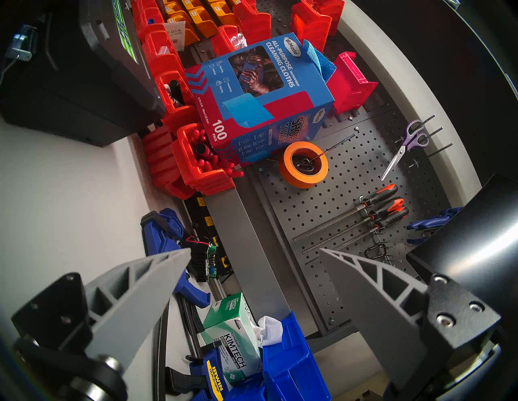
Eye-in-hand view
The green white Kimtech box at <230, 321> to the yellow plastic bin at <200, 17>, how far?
85.9 cm.

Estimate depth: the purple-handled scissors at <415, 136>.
43.6 cm.

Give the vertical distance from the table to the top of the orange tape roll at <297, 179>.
37.5 cm.

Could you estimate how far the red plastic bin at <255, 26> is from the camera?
45.9 cm.

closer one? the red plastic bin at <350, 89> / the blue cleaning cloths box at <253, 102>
The blue cleaning cloths box.

